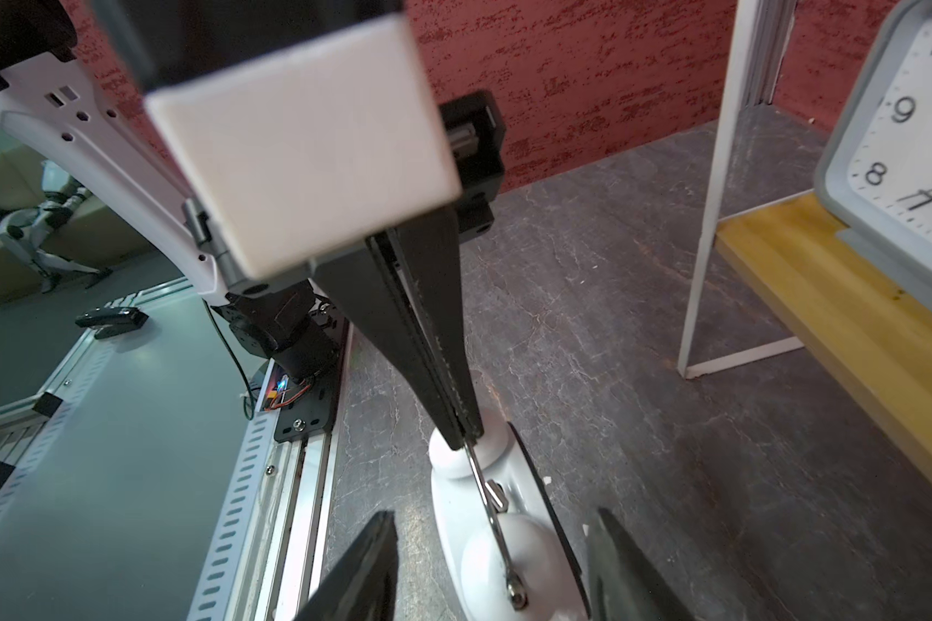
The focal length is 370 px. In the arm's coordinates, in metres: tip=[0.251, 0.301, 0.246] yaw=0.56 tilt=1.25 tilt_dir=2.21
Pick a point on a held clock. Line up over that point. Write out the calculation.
Held clock: pixel (473, 530)
Where the gripper would land: (516, 571)
Error right in the picture ≈ -0.017 m
Error up in the picture ≈ 0.016 m
Picture right, in the arm's axes = (cos(yaw), sin(yaw)) = (cos(0.56), sin(0.56)) = (0.847, 0.531)
Picture up, in the arm's axes = (-sin(yaw), cos(yaw)) = (-0.531, 0.847)
Move = error right × picture right + error up × picture up = -0.017 × (0.847, 0.531) + 0.016 × (-0.531, 0.847) = (-0.023, 0.005) m
New position = tip + move = (0.251, 0.301) + (-0.023, 0.005) = (0.228, 0.306) m
Distance to move = √((-0.023)² + 0.005²) = 0.024 m
Lined up already (within 0.02 m)? 0.024 ≥ 0.02, so no
